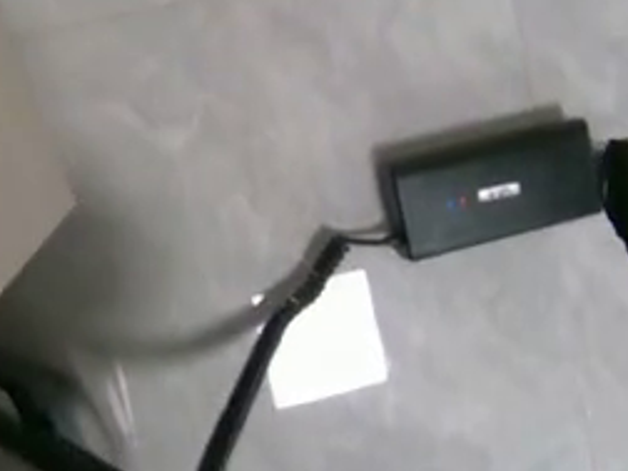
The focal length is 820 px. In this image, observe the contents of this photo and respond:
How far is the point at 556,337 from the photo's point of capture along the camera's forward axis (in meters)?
0.899

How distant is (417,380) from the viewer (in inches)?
34.59

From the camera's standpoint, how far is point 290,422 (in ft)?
2.830

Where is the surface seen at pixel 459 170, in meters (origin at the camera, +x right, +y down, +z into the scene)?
(0.142, -0.066, 0.819)

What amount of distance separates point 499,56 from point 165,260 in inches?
15.84

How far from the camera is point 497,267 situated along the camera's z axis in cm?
86.9

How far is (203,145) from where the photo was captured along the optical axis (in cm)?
80.6

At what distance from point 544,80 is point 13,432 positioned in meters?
0.617

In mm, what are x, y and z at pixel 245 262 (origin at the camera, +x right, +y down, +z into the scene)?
(-72, 27, 841)

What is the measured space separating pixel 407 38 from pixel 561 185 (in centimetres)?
21.4

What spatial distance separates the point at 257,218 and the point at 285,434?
22.9 cm

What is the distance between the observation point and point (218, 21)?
78.2cm

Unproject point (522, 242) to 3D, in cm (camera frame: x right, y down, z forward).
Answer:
(21.4, 0.6, 87.1)

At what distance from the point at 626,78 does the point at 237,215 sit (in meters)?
0.435

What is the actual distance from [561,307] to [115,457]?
0.495 meters

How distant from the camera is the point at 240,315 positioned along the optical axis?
85.0cm

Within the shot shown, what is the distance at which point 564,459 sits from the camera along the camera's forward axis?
36.90 inches

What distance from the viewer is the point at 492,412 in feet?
2.969
